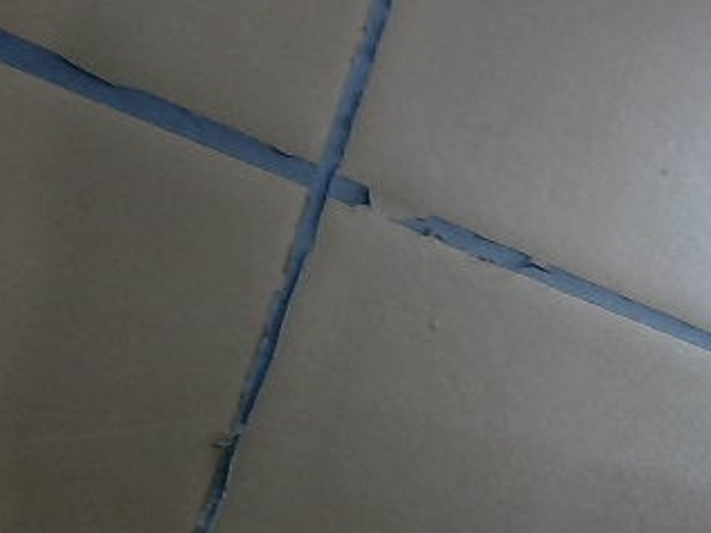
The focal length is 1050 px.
Find out if the spot at pixel (298,199) is farther than 92 cm from the camera
A) No B) Yes
=> A
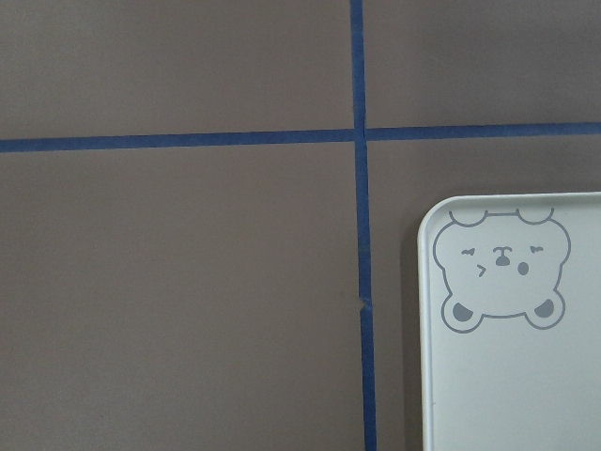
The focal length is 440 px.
Find out if the spot at pixel (138,190) is farther than 50 cm from the camera
A) No B) Yes
=> A
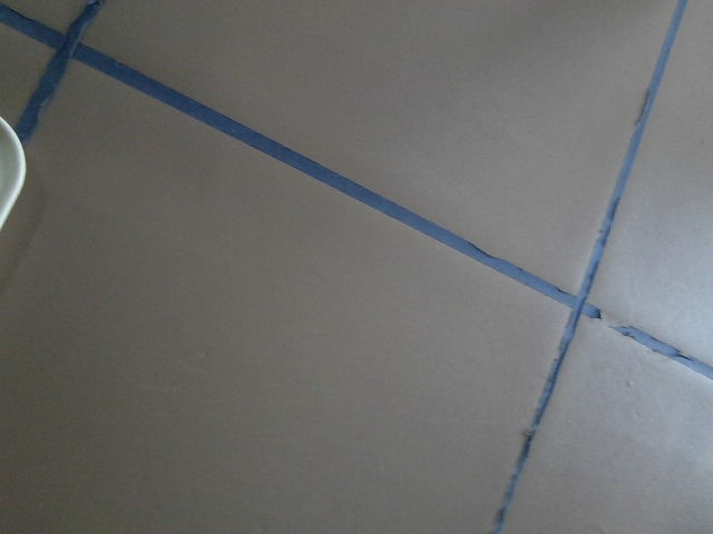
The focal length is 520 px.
Find out if the spot at pixel (518,73) is farther than 19 cm from the camera
A) Yes B) No
=> A
